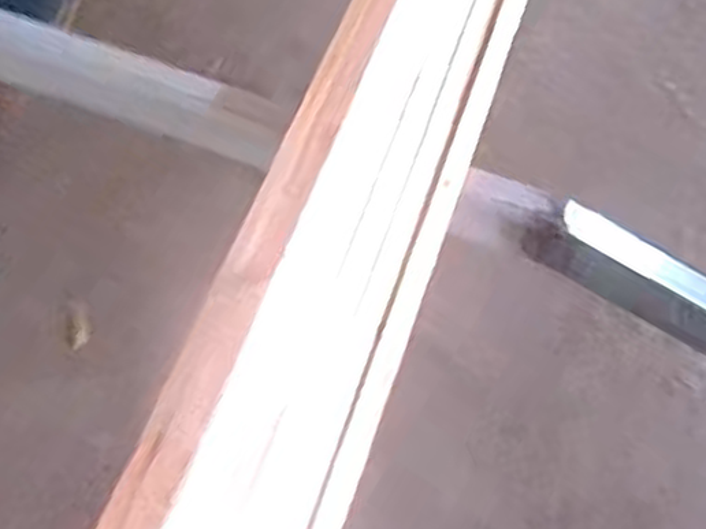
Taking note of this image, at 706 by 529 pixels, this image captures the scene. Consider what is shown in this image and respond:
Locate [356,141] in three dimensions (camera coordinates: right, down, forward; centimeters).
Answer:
(0.2, -7.2, 53.1)

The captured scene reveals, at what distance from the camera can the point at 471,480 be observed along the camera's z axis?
4.914 feet

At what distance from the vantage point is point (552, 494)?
1.488 metres

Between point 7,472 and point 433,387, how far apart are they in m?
0.667

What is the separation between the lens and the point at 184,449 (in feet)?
1.395

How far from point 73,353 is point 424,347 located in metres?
0.560

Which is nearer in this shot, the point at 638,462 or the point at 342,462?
the point at 342,462

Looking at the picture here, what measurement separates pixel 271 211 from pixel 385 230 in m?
0.067

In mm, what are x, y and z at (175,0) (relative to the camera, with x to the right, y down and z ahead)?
(-371, -553, 1883)

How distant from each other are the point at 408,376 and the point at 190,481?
3.674 feet

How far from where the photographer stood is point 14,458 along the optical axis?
1.387 m

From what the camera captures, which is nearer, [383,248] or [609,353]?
[383,248]

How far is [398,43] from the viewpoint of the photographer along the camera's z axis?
1.870 feet

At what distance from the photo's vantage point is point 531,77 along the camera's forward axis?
1.932 metres

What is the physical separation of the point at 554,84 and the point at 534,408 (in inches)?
29.03

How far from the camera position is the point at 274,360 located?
462 millimetres

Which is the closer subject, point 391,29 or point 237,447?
point 237,447

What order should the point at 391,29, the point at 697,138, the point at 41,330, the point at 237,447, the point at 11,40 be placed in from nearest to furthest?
the point at 237,447, the point at 391,29, the point at 11,40, the point at 41,330, the point at 697,138

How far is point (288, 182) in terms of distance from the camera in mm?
525

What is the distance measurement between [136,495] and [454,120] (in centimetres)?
29.9

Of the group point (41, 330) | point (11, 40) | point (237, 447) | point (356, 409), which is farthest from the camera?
point (41, 330)

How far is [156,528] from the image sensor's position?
16.12 inches

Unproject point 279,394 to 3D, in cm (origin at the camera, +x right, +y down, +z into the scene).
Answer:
(-3.6, 6.4, 46.2)
